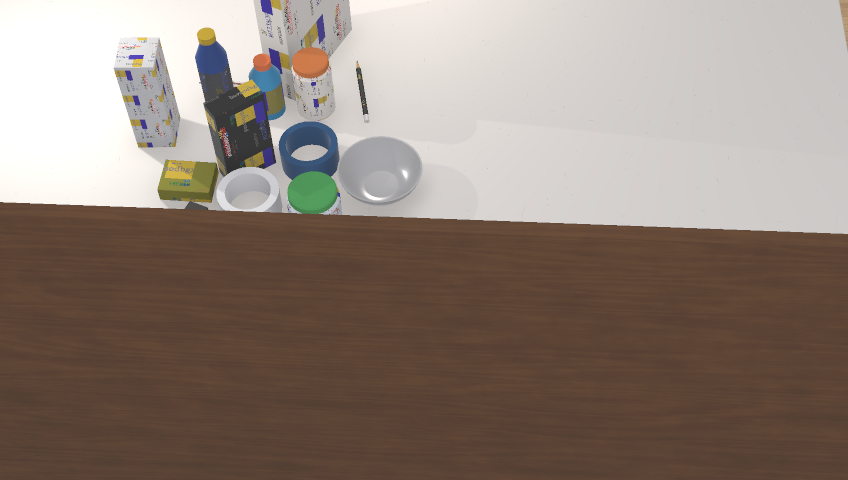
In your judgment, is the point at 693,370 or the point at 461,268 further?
the point at 693,370

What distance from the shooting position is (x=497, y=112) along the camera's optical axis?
230.1 centimetres

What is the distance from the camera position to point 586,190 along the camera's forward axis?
86.37 inches

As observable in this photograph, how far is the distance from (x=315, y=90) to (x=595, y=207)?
0.52 m

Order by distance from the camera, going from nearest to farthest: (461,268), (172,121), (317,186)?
1. (461,268)
2. (317,186)
3. (172,121)

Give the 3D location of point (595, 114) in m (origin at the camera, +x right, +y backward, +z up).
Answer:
(0.301, -2.292, 0.220)

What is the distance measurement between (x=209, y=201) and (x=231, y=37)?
38.8 centimetres

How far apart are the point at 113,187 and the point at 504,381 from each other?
80.0 cm

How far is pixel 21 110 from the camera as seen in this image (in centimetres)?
233.2

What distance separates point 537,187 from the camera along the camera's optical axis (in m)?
2.20

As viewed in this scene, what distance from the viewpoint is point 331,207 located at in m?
2.08

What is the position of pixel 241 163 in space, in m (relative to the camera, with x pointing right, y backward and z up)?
(-0.307, -2.192, 0.129)

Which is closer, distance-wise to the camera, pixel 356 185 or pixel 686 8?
pixel 356 185

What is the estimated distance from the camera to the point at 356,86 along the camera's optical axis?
2.35 metres

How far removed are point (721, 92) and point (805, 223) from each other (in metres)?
0.31

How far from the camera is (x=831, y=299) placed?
1.63m

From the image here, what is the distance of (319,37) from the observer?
2.32m

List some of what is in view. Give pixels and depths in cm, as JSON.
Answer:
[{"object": "jar", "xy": [313, 84], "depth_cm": 221.7}]
